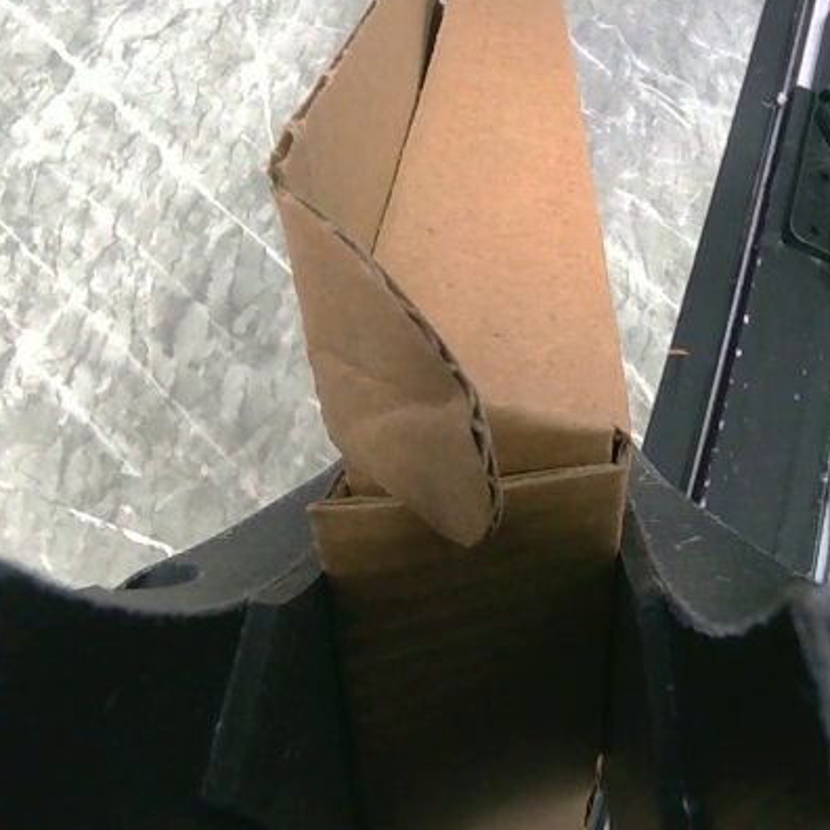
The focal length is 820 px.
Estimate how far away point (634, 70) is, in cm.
47.8
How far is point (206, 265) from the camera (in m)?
0.366
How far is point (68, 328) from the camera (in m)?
0.340
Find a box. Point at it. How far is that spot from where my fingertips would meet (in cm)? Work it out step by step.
Where the fingertips would meet: at (507, 430), depth ≈ 14.9 cm
Box: at (432, 185), depth ≈ 11.0 cm
Forward = object depth − fingertip depth = 11.0 − 14.9 = -3.9 cm
Right of the fingertips ≈ -0.8 cm
Down from the fingertips ≈ -3.7 cm
Total distance = √(forward² + right² + down²) = √((-3.9)² + (-0.8)² + (-3.7)²) = 5.4 cm
